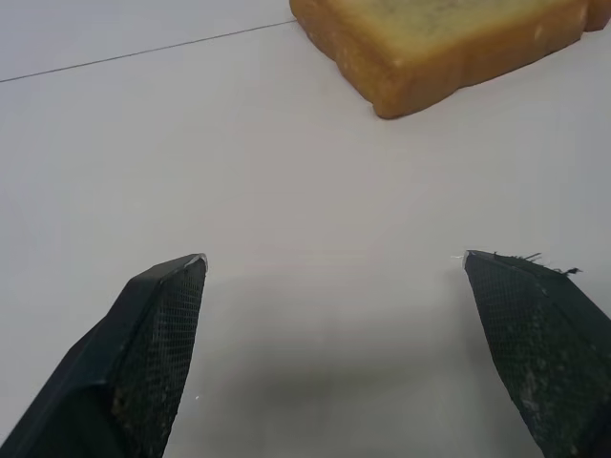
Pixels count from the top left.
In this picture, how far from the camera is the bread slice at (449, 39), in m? Maybe 0.153 m.
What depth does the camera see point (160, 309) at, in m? I'd estimate 0.071 m.
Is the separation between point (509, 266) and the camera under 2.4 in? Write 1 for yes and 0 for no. 0
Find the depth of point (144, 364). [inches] 2.5 in or so.
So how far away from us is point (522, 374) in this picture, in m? That's 0.074 m.
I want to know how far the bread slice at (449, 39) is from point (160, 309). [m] Estimated: 0.152 m.
